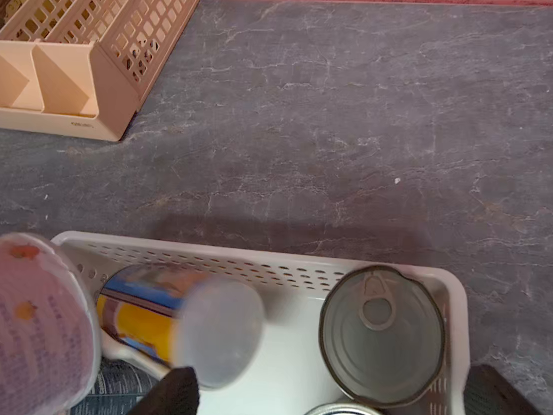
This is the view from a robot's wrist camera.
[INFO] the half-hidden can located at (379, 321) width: 7.4 centimeters.
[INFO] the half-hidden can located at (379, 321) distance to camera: 20.1 centimeters.
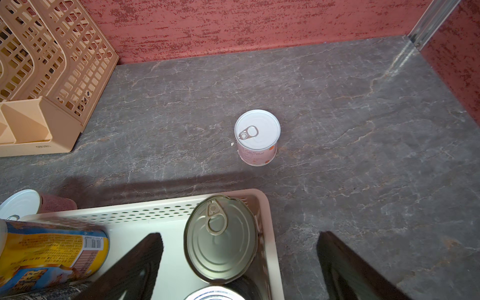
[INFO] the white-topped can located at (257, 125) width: 7.0 centimeters.
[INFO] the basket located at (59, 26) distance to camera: 36.2 centimeters.
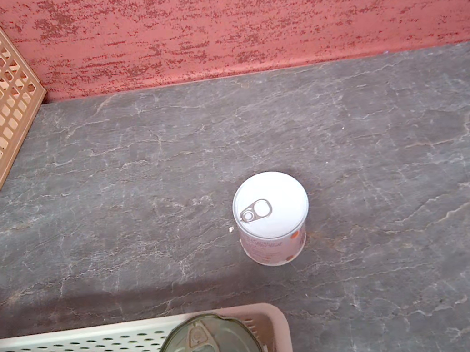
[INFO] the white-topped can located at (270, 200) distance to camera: 31.0 centimeters.
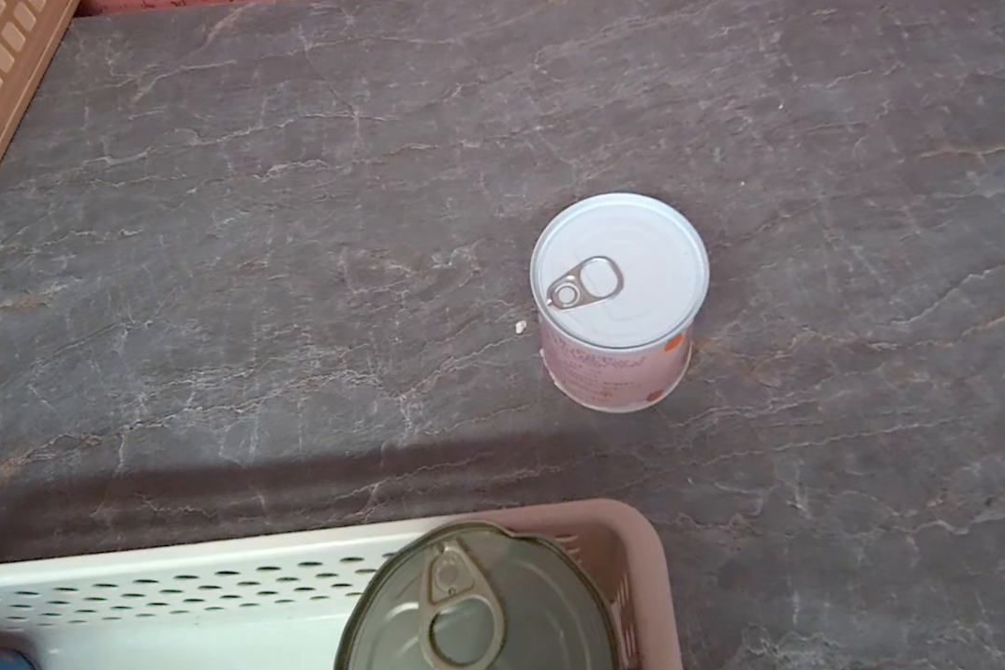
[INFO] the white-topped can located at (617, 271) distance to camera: 27.0 centimeters.
